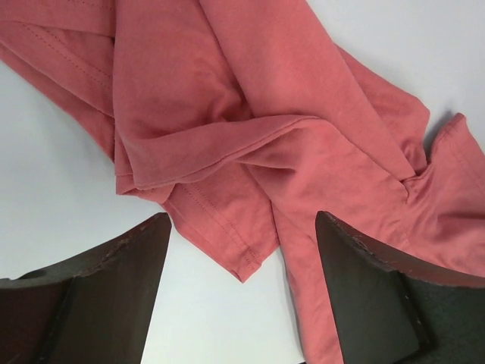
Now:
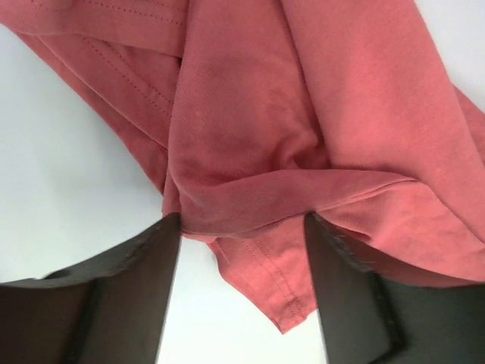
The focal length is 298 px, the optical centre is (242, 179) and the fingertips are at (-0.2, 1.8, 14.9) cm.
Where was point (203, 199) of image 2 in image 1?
[149, 150]
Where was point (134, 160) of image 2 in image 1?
[83, 130]
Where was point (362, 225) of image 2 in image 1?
[286, 162]
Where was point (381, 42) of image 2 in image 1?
[272, 10]
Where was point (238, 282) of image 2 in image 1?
[195, 237]
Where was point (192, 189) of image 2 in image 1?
[138, 143]
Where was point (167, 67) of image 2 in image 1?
[103, 46]
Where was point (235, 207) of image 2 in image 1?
[178, 153]
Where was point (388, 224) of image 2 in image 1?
[308, 160]
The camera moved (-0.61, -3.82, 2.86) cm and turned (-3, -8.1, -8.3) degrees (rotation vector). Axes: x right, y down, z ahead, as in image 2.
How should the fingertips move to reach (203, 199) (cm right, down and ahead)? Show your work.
In image 1: (149, 150)
Lens distortion: small
Without the rotation = (149, 150) rotated by (3, 8.1, 8.3) degrees = (199, 126)
Parallax in y = 126 - 199 = -73 px
Pixels from centre = 126 - 179 = -53 px
Depth = (focal length × move down - pixels from centre × move ahead) / parallax = (298 × (-3.82) - (-53) × 2.86) / (-73) = (-1138.36 - (-151.58)) / (-73) = -986.78 / (-73) = 13.5 cm
Right of the camera = (x - centre x) × depth / focal length = (203 - 242) × 13.5 / 298 = -1.8 cm
Down from the camera = (y - centre y) × depth / focal length = (199 - 179) × 13.5 / 298 = 0.9 cm
Offset = (right, down, depth) - fingertips = (-1.8, 0.9, 13.5) - (-0.2, 1.8, 14.9) = (-1.6, -0.9, -1.4) cm
Between the fingers? maybe
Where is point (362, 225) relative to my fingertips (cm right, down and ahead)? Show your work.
In image 1: (286, 162)
Lens distortion: small
Without the rotation = (286, 162) rotated by (3, 8.1, 8.3) degrees = (334, 155)
Parallax in y = 155 - 225 = -70 px
Pixels from centre = 155 - 179 = -24 px
Depth = (focal length × move down - pixels from centre × move ahead) / parallax = (298 × (-3.82) - (-24) × 2.86) / (-70) = (-1138.36 - (-68.64)) / (-70) = -1069.72 / (-70) = 15.3 cm
Right of the camera = (x - centre x) × depth / focal length = (362 - 242) × 15.3 / 298 = 6.2 cm
Down from the camera = (y - centre y) × depth / focal length = (225 - 179) × 15.3 / 298 = 2.4 cm
Offset = (right, down, depth) - fingertips = (6.2, 2.4, 15.3) - (-0.2, 1.8, 14.9) = (6.4, 0.6, 0.4) cm
Between the fingers? no
